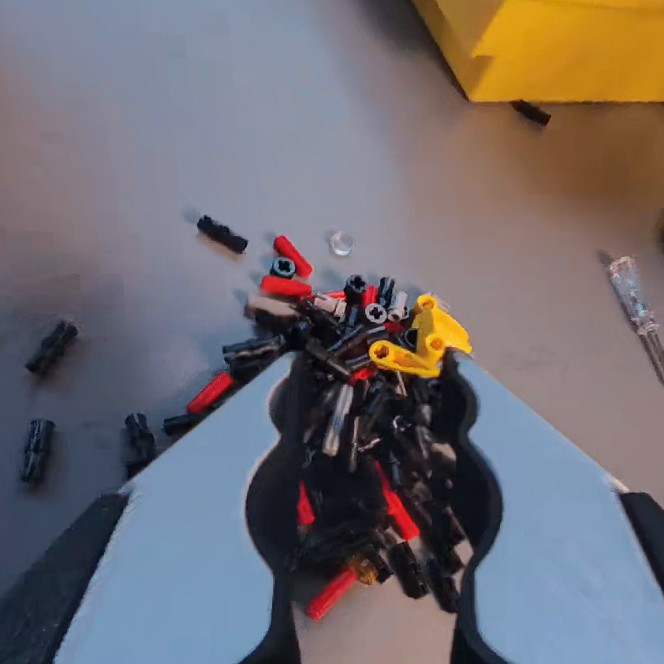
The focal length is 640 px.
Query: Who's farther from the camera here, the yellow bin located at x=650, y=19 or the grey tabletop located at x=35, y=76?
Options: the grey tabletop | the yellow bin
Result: the yellow bin
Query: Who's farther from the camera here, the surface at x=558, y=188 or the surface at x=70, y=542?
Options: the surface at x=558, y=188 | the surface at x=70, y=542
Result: the surface at x=558, y=188
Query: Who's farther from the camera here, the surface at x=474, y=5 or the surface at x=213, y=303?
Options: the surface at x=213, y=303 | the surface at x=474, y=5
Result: the surface at x=474, y=5
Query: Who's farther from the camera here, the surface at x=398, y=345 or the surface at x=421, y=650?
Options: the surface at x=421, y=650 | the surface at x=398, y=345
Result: the surface at x=398, y=345
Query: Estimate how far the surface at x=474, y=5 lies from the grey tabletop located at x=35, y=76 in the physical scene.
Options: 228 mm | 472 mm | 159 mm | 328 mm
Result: 159 mm
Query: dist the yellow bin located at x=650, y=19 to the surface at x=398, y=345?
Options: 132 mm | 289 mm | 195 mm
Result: 195 mm
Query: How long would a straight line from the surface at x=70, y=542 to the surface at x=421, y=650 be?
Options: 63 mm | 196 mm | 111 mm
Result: 111 mm
